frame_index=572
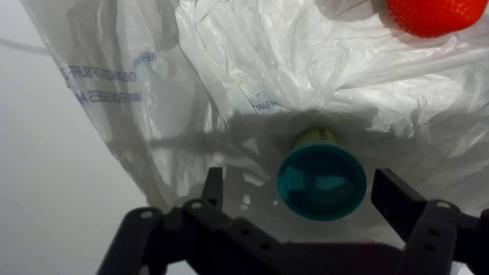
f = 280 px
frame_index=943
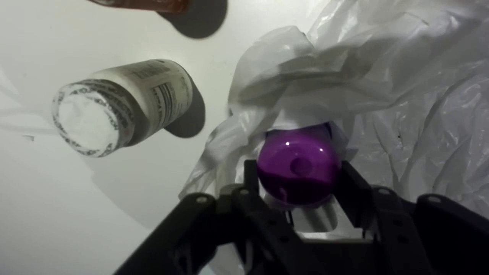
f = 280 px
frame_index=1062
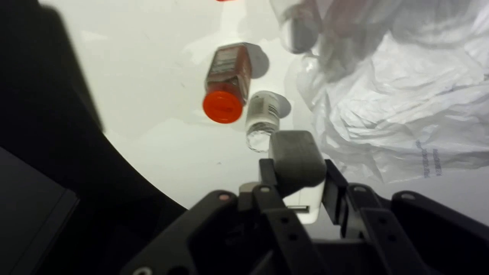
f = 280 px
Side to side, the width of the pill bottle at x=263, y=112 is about 4 cm.
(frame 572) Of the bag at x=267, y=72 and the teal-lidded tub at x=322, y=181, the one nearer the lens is the teal-lidded tub.
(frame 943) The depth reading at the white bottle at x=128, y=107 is 14 cm.
